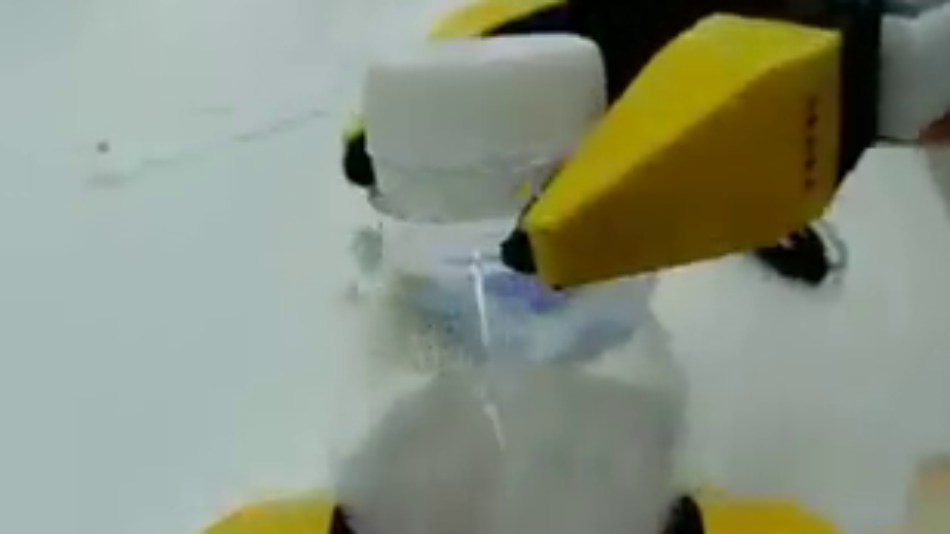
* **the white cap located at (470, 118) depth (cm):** 8
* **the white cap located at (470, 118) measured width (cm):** 3
